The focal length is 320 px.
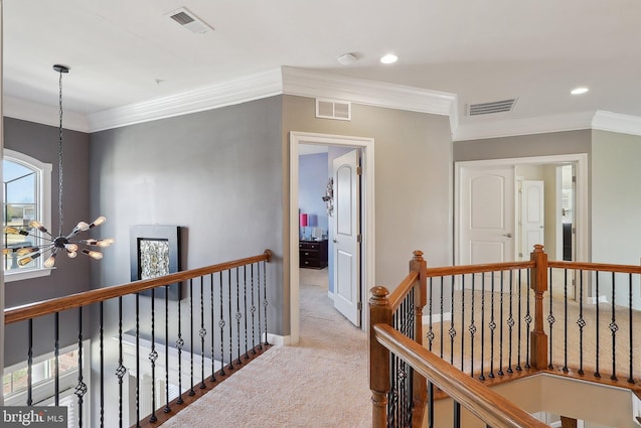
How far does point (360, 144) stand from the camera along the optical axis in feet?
11.3

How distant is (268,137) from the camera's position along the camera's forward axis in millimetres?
3273

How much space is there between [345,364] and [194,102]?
10.7ft

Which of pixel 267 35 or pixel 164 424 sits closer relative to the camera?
pixel 164 424

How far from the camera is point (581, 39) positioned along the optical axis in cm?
255

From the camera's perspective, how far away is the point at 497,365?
9.23 ft

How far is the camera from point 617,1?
209cm

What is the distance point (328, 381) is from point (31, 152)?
186 inches

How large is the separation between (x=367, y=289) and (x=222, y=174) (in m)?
2.07

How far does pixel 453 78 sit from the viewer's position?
10.7ft

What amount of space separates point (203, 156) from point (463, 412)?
11.7 ft

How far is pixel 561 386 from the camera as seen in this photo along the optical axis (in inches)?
105

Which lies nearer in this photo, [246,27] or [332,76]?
[246,27]

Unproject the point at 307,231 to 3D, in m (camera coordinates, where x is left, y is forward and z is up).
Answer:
(0.34, 8.16, -0.44)

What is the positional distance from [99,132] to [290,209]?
11.2ft

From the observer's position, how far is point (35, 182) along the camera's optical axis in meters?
4.27

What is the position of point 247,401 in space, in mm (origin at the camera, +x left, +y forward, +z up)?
(522, 2239, -1329)

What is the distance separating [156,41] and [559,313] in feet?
17.9

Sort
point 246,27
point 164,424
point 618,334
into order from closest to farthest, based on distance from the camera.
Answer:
point 164,424, point 246,27, point 618,334

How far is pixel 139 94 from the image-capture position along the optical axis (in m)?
3.75

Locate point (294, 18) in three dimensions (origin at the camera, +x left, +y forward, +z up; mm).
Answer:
(190, 2291, 1417)

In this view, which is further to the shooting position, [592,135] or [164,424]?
[592,135]

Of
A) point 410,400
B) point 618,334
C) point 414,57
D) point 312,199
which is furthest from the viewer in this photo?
point 312,199
